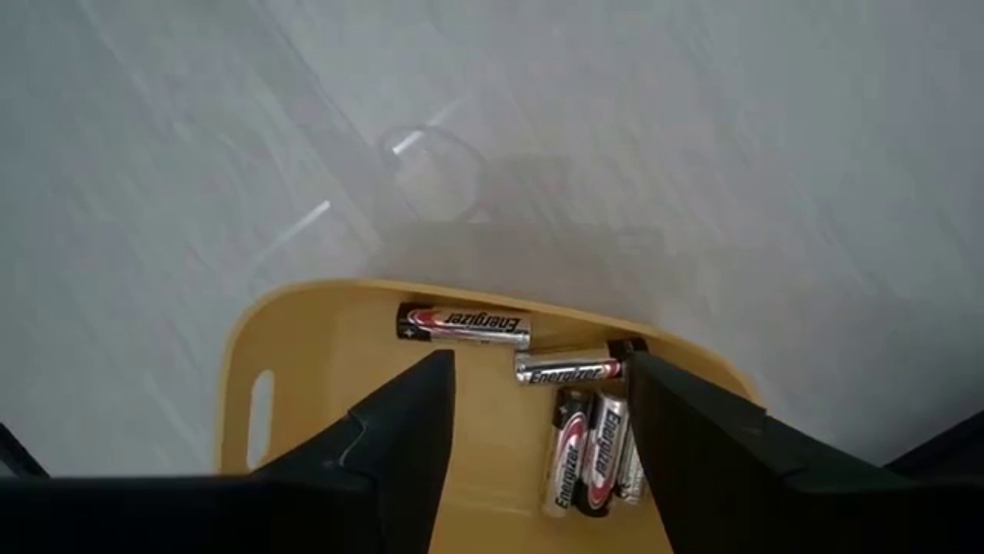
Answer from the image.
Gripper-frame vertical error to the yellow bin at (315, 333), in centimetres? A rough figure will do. down 3
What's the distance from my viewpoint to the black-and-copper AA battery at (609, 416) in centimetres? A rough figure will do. 19
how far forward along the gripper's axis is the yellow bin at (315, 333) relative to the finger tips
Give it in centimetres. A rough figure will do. 7
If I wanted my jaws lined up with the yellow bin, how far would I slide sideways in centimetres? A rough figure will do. left 8
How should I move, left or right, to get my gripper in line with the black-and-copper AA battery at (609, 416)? right
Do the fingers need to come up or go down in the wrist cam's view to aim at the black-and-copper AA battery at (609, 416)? down
